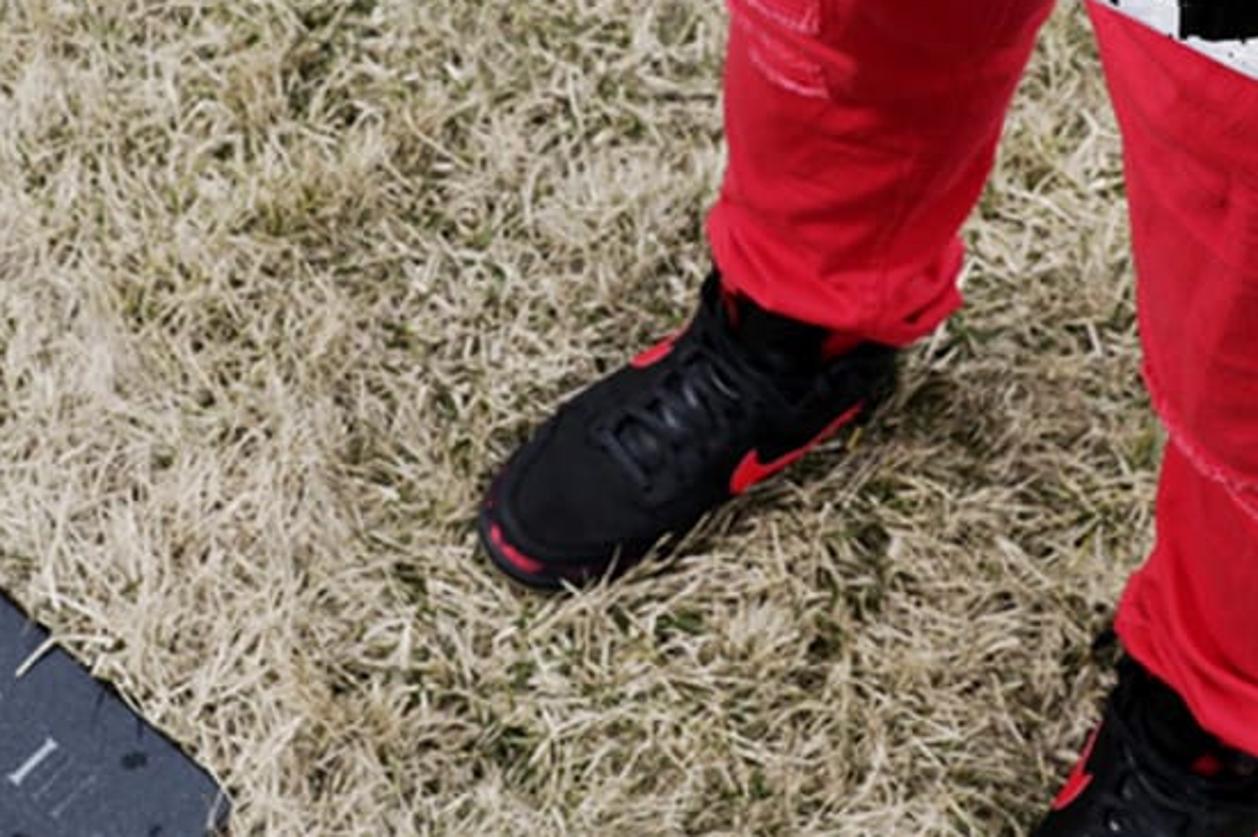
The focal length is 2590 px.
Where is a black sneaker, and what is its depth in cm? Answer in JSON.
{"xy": [675, 440], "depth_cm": 170.3}
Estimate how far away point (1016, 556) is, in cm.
173.3
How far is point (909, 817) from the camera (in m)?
1.643
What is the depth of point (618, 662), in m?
1.691
